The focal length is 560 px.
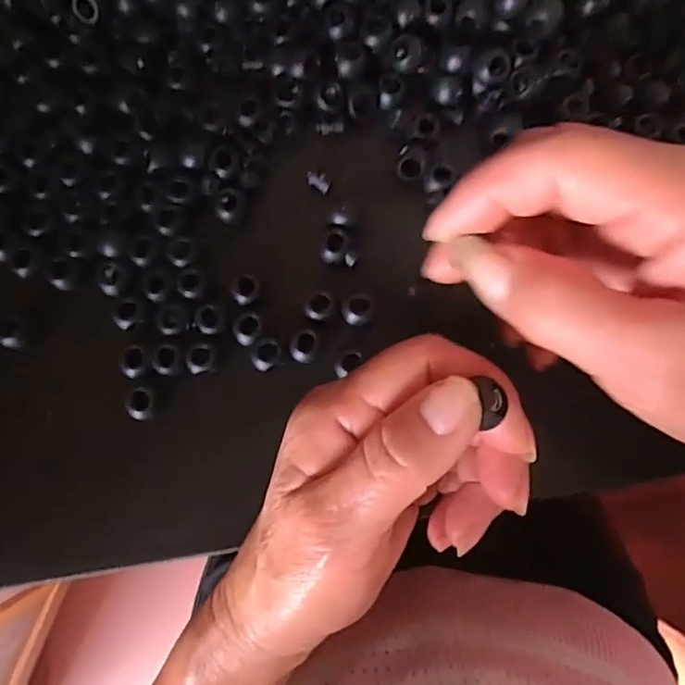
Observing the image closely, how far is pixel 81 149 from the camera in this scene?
9.52 inches

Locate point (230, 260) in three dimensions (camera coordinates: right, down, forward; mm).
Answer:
(-48, -35, 240)

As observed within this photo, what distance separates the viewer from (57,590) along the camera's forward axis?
31.17 inches

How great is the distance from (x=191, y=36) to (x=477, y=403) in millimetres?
208

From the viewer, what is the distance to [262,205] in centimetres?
24.5

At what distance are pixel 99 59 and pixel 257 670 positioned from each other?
25.6 cm

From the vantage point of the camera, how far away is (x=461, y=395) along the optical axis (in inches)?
6.04

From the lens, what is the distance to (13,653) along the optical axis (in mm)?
733

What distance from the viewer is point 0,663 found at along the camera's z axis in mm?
710

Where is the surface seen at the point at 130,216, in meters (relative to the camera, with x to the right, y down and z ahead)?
(-0.091, -0.054, 0.240)

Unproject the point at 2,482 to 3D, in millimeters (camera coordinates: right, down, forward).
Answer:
(-308, 127, 508)

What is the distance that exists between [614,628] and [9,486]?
0.512m

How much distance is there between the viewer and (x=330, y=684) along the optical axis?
296 millimetres

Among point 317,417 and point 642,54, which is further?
point 642,54

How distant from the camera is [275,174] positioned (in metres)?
0.246

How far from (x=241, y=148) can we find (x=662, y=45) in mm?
187

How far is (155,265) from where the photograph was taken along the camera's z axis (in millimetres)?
236

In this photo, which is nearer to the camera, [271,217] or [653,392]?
[653,392]

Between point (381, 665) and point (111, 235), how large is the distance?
0.814 ft

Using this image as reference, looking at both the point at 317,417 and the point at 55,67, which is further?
the point at 55,67

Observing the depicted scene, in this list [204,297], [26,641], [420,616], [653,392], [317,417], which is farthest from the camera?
[26,641]

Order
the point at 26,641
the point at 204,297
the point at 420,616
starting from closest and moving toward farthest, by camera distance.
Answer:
the point at 204,297, the point at 420,616, the point at 26,641

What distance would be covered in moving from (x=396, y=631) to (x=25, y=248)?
0.263 m
